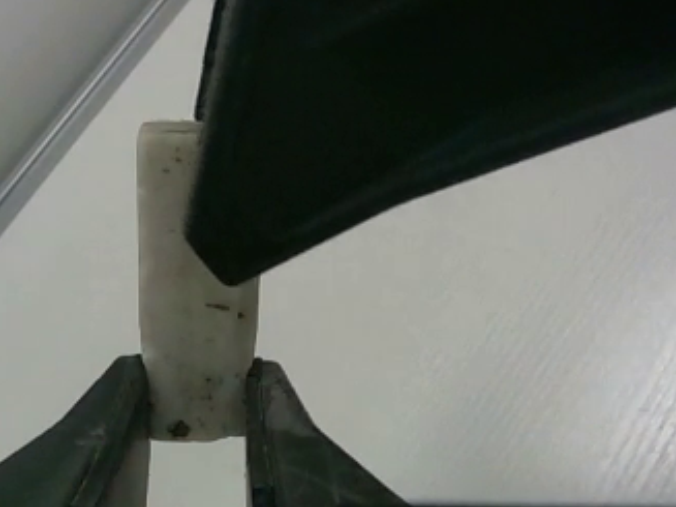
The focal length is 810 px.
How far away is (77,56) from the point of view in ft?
2.052

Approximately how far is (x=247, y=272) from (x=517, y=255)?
1.156ft

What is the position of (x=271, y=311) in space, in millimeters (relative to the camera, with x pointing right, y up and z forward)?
(-39, -34, 466)

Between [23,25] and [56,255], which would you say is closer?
[56,255]

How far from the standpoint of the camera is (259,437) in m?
0.108

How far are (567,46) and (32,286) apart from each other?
1.611ft

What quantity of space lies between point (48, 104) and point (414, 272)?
1.117 feet

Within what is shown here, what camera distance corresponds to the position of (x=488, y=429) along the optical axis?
15.84 inches

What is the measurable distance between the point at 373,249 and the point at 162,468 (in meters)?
0.171

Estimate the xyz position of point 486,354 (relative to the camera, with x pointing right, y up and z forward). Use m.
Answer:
(0.074, -0.052, 0.421)

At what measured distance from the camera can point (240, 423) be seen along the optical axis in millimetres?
134

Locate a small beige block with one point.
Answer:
(191, 280)

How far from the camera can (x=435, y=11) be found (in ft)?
0.290

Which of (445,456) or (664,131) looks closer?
(445,456)

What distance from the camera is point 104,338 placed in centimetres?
48.7

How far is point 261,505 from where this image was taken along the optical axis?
0.316 ft

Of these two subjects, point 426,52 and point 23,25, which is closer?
point 426,52

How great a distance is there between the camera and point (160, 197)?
0.401 ft
